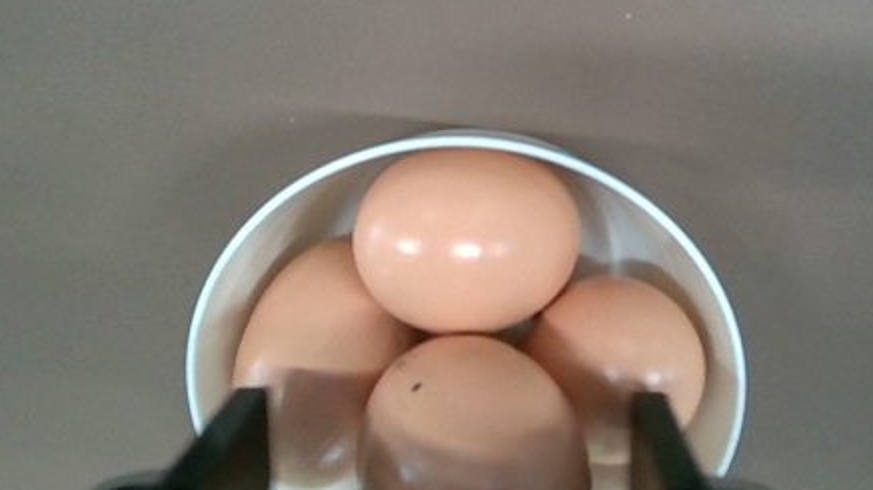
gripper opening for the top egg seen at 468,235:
47 millimetres.
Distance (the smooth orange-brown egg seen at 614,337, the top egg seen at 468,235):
39 millimetres.
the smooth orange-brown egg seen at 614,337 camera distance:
162 millimetres.
